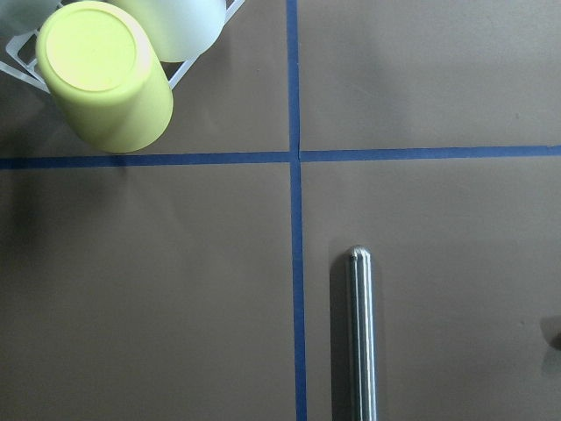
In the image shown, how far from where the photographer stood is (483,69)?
0.370 meters

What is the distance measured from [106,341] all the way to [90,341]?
0.014m

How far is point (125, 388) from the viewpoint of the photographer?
1.189 feet

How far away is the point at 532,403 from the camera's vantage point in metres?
0.374

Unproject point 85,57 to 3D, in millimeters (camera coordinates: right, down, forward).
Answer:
(-99, -79, 206)

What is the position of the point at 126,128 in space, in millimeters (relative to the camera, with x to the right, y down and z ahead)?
(-95, -52, 250)

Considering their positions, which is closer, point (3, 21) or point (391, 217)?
point (3, 21)

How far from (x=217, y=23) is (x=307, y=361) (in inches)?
11.27

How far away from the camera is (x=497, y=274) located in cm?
37.3

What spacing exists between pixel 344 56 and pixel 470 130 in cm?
13.3

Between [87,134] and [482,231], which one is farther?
[482,231]

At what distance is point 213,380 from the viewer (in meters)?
0.365

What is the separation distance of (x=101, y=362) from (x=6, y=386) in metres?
0.086

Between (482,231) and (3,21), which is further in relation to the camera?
(482,231)

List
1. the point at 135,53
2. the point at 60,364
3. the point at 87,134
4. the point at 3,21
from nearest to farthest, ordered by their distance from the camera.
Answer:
the point at 135,53, the point at 87,134, the point at 3,21, the point at 60,364

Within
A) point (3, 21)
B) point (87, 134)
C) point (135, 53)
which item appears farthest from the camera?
point (3, 21)

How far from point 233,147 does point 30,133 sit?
0.179m

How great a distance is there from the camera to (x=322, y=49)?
36.6cm

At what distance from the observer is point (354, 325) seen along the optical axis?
0.358 metres

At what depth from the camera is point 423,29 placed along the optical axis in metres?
0.368

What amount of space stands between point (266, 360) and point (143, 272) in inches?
5.35

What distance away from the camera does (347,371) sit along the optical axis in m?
0.369

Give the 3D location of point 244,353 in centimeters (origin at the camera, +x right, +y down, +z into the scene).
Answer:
(-3.3, 12.6, 36.6)
